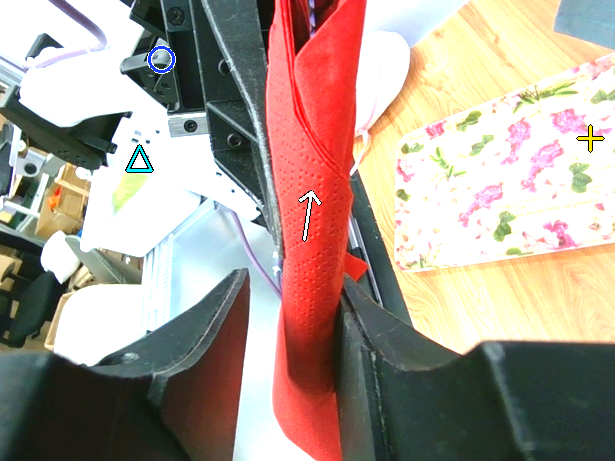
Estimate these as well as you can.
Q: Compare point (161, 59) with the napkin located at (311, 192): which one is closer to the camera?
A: The napkin located at (311, 192).
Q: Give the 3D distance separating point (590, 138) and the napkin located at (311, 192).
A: Approximately 18 inches.
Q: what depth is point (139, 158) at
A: Approximately 19 inches.
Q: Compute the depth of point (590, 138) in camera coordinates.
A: Approximately 18 inches.
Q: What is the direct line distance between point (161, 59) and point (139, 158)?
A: Approximately 9 inches.
